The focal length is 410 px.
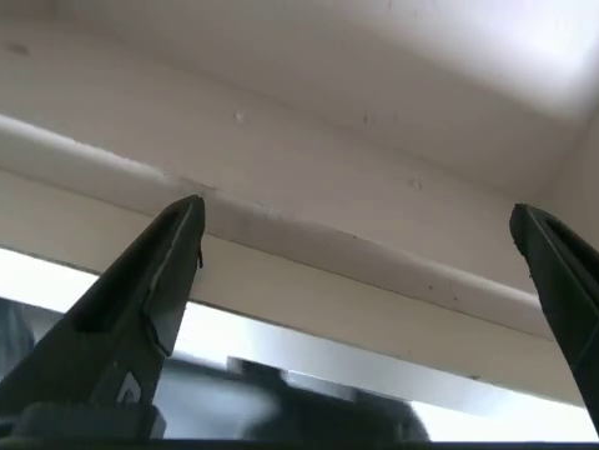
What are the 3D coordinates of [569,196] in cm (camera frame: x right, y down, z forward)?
(16.4, -1.7, 23.5)

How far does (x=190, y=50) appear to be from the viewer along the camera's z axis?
0.786 feet

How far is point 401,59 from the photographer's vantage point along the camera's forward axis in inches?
9.30

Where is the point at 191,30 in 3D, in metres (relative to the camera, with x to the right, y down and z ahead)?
(-0.060, -0.109, 0.234)

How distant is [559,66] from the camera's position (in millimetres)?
232

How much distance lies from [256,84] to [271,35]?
0.029 metres

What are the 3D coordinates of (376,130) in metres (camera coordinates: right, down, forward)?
(0.049, -0.060, 0.257)

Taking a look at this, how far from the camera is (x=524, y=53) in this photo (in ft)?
0.757

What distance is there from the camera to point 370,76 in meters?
0.242

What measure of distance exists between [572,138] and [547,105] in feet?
0.088

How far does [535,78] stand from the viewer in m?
0.237

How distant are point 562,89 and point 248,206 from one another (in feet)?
0.705

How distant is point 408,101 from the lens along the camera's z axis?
0.248 m

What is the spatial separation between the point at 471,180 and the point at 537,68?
0.077 m

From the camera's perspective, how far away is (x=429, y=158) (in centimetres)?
26.4

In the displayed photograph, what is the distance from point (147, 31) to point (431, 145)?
182mm

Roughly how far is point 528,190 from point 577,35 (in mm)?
97

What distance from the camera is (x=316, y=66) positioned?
0.240m
